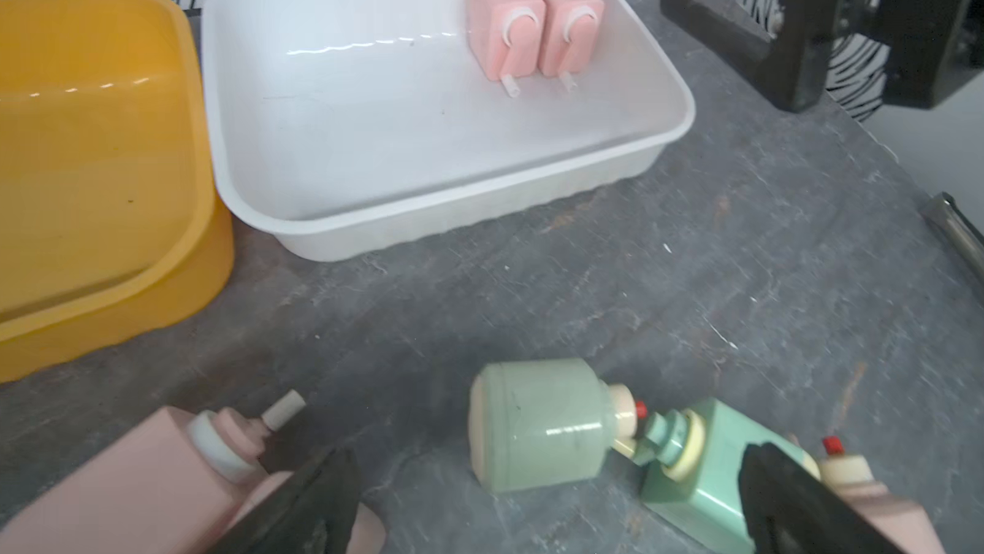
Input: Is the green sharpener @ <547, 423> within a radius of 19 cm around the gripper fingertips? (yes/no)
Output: yes
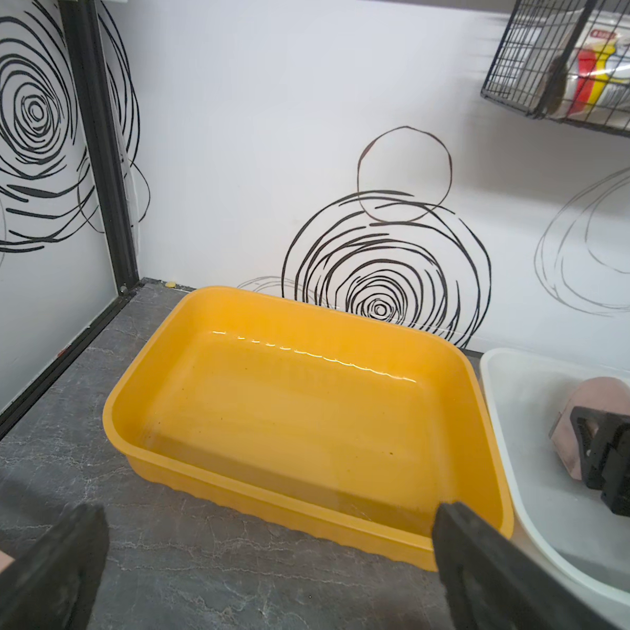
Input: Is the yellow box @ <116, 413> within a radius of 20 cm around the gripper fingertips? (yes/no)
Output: no
